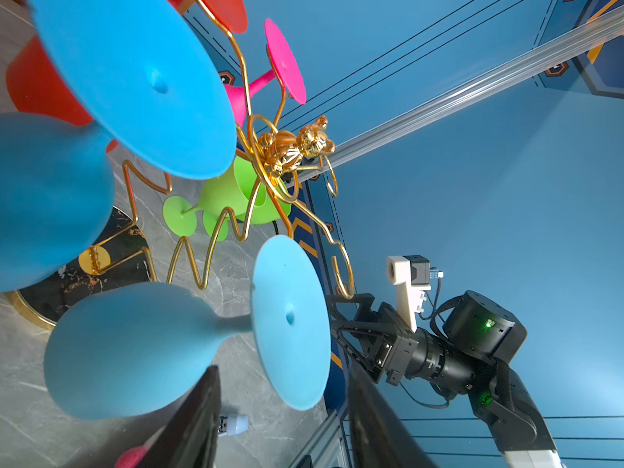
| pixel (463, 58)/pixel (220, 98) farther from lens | pixel (463, 58) |
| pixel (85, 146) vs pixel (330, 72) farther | pixel (330, 72) |
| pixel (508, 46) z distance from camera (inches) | 27 |
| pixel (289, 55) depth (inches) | 11 |
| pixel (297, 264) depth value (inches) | 6 |
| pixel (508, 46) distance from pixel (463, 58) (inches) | 4 |
